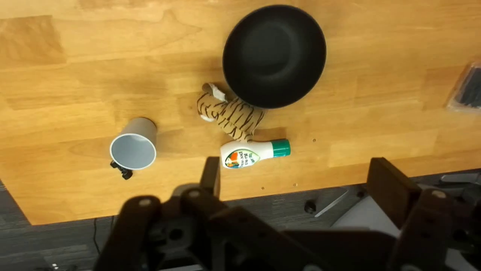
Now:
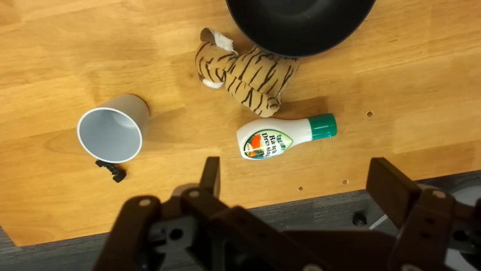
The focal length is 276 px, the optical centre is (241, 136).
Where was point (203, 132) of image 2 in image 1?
[195, 146]
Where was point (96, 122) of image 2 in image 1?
[120, 139]
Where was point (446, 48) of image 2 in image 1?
[365, 102]
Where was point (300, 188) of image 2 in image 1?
[262, 188]
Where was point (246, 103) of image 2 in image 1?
[231, 134]
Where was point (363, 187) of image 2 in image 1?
[307, 189]
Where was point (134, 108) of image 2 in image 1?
[147, 128]
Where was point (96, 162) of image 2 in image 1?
[111, 163]
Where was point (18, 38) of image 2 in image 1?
[62, 73]
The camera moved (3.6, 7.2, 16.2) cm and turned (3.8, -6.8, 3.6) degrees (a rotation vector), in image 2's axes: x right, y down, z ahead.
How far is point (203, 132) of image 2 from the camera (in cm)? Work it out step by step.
In image 1: (195, 146)
Lens distortion: small
Without the rotation = (195, 146) rotated by (-3.8, 6.8, -3.6) degrees = (229, 166)
Shift in y = 166 - 132 = 34 px
Pixels from centre = 166 - 136 = 30 px
Depth = (focal length * move down - pixels from centre * move ahead) / shift = (276 * 7.2 - 30 * 16.2) / 34 = (1987.2 - 486) / 34 = 1501.2 / 34 = 44.2 cm
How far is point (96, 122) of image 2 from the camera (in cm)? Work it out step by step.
In image 1: (120, 139)
Lens distortion: small
Without the rotation = (120, 139) rotated by (-3.8, 6.8, -3.6) degrees = (158, 163)
Shift in x = 158 - 96 = 62 px
Pixels from centre = 158 - 241 = -83 px
Depth = (focal length * move right - pixels from centre * move ahead) / shift = (276 * 3.6 - (-83) * 16.2) / 62 = (993.6 - (-1344.6)) / 62 = 2338.2 / 62 = 37.7 cm
